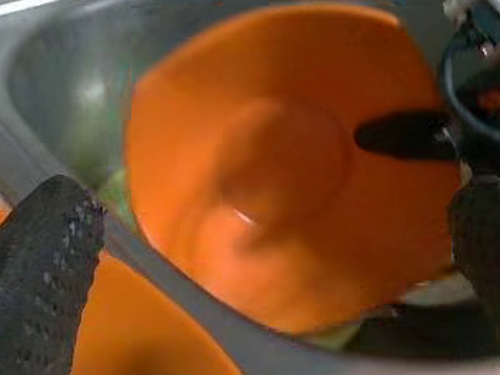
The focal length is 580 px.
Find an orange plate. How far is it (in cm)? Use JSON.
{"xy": [306, 229], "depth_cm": 38.9}
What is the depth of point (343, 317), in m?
0.349
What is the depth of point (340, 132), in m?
0.396
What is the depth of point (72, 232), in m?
0.086
